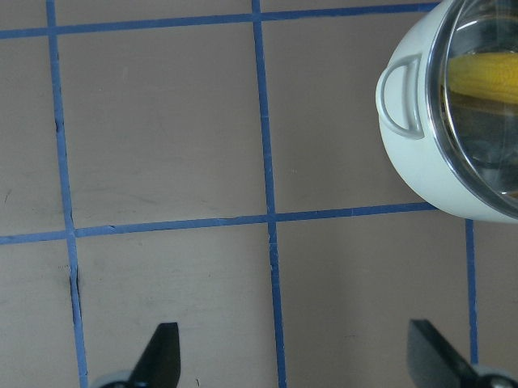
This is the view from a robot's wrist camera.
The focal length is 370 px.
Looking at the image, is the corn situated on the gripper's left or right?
right

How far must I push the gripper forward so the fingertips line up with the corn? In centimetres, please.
21.4 centimetres

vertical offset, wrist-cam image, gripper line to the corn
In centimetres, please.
15.0 centimetres up

